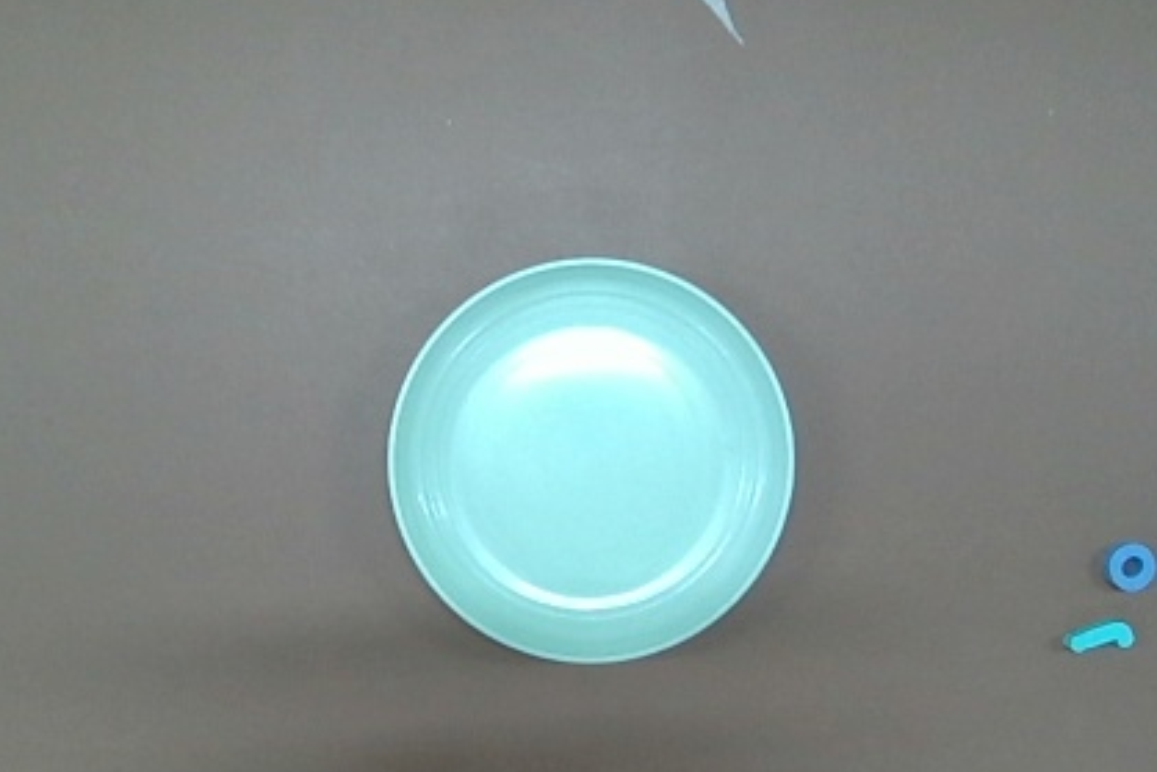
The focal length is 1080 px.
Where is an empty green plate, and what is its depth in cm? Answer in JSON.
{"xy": [590, 460], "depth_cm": 54.3}
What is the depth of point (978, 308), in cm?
54.3
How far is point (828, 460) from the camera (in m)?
0.550
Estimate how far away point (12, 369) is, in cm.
53.9
